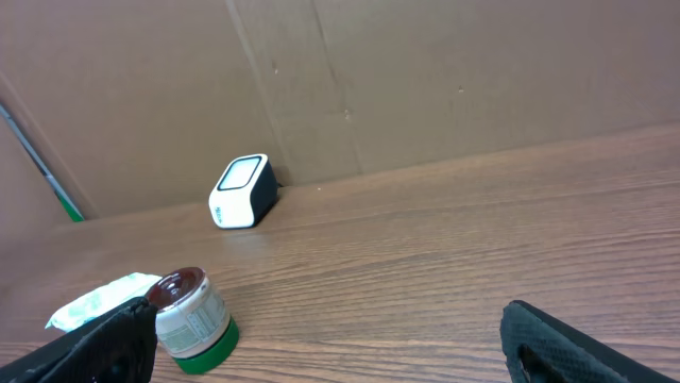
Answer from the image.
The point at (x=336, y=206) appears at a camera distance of 0.565 meters.
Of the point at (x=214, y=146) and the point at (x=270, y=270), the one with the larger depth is the point at (x=214, y=146).
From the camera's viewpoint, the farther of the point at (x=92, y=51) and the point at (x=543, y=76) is the point at (x=92, y=51).
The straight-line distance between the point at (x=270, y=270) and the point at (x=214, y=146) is 0.371 meters.
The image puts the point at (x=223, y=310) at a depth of 0.343 meters.
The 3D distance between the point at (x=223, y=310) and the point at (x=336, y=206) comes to 0.266 meters.
